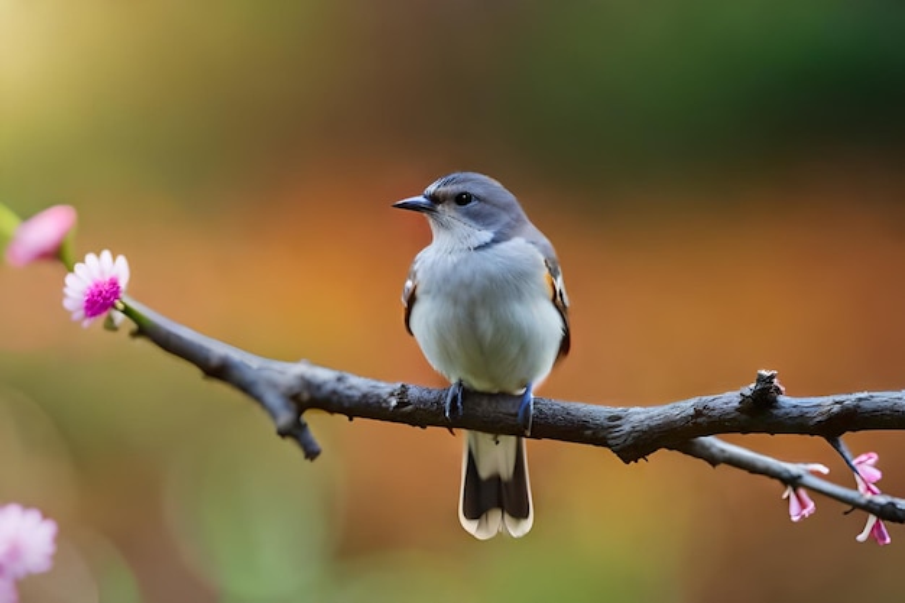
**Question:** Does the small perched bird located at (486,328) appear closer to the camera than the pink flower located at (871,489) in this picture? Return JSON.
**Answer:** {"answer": false}

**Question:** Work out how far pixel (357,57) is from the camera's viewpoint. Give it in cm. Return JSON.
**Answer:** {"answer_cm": 78}

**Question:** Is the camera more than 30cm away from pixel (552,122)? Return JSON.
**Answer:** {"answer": true}

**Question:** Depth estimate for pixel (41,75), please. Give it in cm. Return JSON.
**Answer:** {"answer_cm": 74}

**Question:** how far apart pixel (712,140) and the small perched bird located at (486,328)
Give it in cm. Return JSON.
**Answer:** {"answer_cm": 25}

